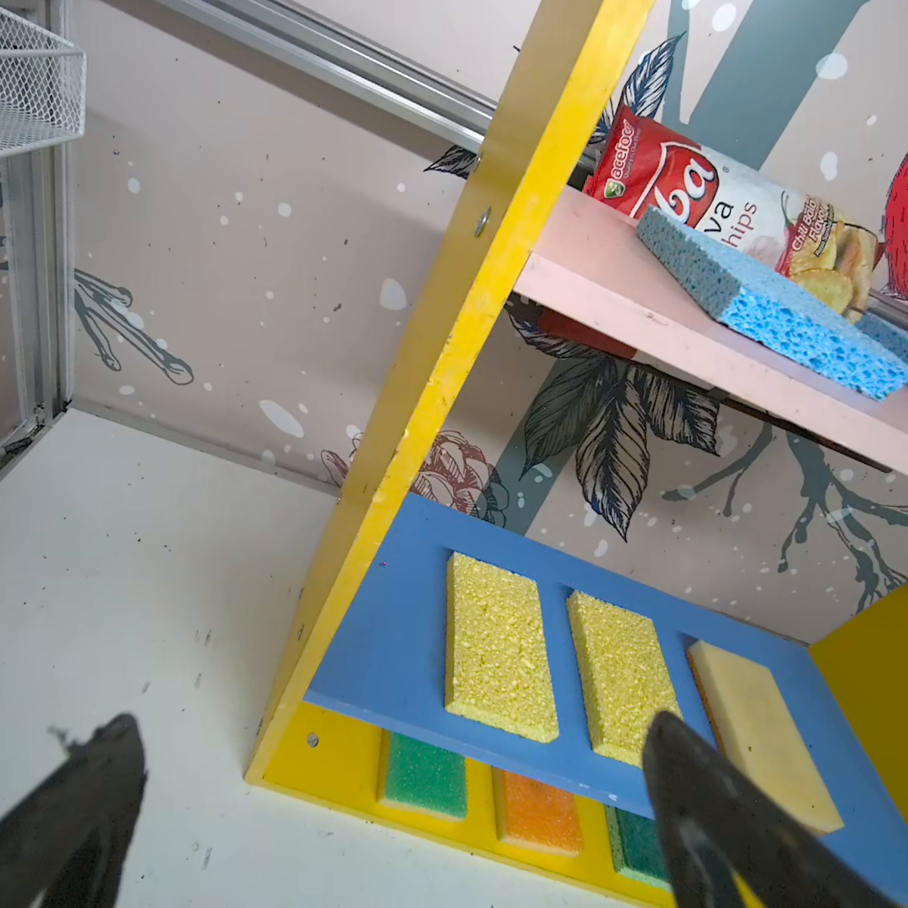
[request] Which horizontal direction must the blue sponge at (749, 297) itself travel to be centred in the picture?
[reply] left
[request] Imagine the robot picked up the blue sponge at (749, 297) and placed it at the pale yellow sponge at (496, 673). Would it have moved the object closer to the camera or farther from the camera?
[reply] farther
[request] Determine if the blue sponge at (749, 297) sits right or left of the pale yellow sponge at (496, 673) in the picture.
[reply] right
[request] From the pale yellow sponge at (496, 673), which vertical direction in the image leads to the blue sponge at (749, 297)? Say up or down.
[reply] up
